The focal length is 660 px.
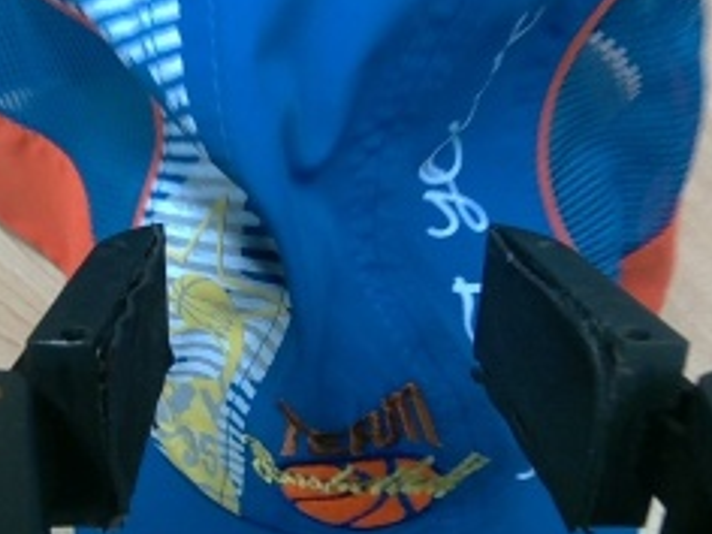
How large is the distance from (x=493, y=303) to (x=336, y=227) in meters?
0.029

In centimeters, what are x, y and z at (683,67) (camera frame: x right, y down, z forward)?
(6.6, -4.1, 14.0)

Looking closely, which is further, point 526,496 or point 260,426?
point 526,496

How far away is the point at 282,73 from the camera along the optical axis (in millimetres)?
88

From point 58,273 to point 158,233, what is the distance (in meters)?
0.086

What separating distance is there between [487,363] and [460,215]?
0.031 m

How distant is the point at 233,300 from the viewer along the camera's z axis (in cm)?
11.8

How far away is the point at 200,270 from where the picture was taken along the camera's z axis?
0.389 ft

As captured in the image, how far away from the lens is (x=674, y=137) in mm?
147

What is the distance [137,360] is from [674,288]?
171mm

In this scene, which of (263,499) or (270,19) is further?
(263,499)

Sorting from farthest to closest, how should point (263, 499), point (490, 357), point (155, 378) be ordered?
point (263, 499) → point (490, 357) → point (155, 378)

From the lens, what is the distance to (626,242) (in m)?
0.151

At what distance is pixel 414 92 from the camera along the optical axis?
0.351 ft

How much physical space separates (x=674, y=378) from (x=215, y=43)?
6.6cm

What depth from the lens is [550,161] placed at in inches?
5.57

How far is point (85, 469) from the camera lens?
7.0 cm

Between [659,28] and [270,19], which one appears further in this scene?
[659,28]

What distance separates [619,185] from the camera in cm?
14.8

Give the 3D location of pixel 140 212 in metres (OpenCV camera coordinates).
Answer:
(-0.043, -0.011, 0.127)

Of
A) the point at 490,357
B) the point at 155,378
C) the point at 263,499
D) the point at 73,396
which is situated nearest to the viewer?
the point at 73,396

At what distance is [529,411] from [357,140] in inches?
1.89

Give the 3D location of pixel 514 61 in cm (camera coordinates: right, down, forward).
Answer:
(2.9, -3.8, 12.4)
